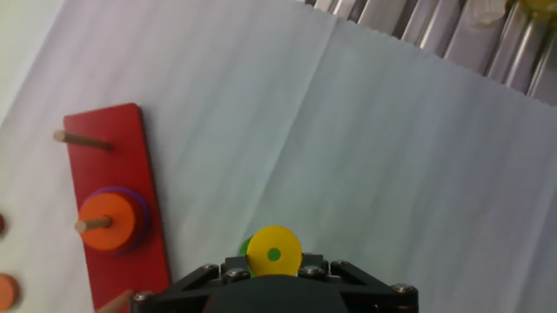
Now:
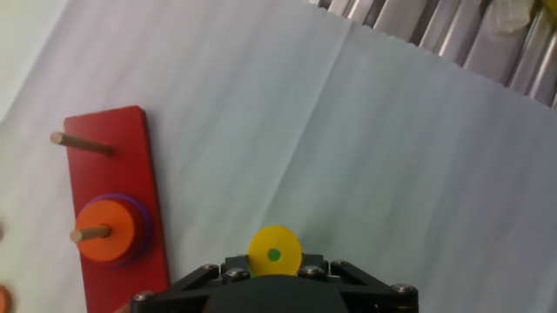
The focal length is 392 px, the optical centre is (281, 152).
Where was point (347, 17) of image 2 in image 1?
[333, 13]
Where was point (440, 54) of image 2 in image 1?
[422, 46]
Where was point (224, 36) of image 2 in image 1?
[215, 34]
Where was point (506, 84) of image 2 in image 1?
[484, 74]
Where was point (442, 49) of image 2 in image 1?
[423, 41]
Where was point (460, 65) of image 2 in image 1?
[441, 56]
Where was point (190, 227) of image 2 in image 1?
[187, 216]
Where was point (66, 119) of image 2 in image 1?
[65, 117]
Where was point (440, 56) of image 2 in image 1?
[422, 48]
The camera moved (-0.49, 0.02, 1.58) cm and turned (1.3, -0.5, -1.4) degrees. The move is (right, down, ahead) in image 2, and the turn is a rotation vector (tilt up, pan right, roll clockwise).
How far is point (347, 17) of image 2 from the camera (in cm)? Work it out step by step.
In image 1: (333, 13)
Lens distortion: small
Without the rotation = (333, 13) rotated by (-1.3, 0.5, 1.4) degrees = (339, 24)
Disparity in x = 339 - 347 = -8 px, too small to triangulate
Depth by eye ≈ 31.9 cm
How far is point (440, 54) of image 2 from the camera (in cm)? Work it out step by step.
In image 1: (422, 46)
Lens distortion: small
Without the rotation = (422, 46) rotated by (-1.3, 0.5, 1.4) degrees = (427, 59)
Disparity in x = 427 - 440 = -13 px
Pixels from centre = 427 - 281 = 146 px
Depth = (focal length * move right - pixels from centre * move ahead) / disparity = (392 * (-0.49) - 146 * 1.58) / (-13) = (-192.08 - 230.68) / (-13) = -422.76 / (-13) = 32.5 cm
